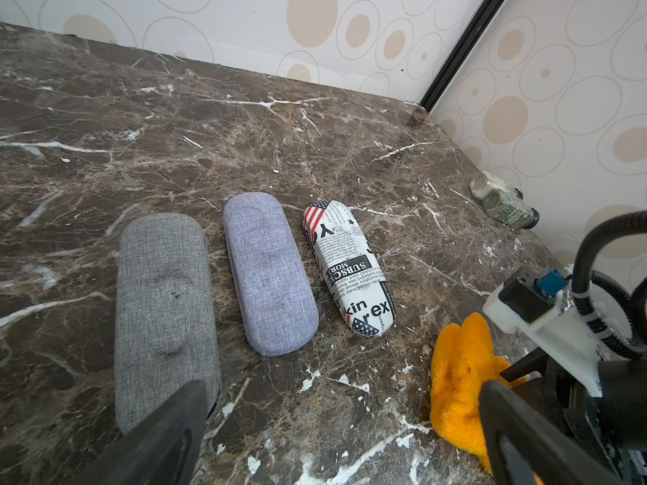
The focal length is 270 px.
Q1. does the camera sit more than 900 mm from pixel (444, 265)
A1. No.

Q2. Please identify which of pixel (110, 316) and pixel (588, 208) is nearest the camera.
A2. Pixel (110, 316).

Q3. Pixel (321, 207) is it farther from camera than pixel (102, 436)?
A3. Yes.

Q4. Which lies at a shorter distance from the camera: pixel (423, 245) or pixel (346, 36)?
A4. Pixel (423, 245).

